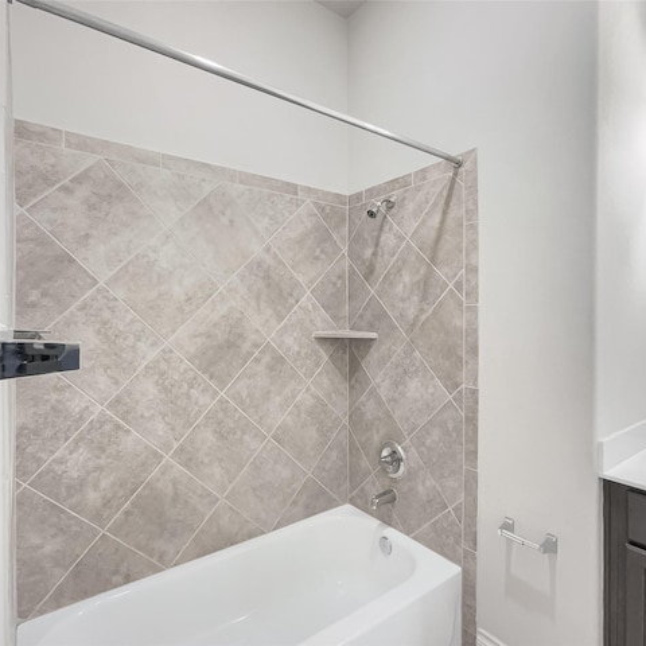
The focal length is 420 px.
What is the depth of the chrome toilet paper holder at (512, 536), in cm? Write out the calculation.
Endpoints: (498, 526), (557, 548)
Real size ~ 20.4 cm
Size in pixels = sqrt((557 - 498)**2 + (548 - 526)**2) = 63 px
Distance = focal length * real size / size in pixels = 420 * 20.4 / 63 = 136.0 cm
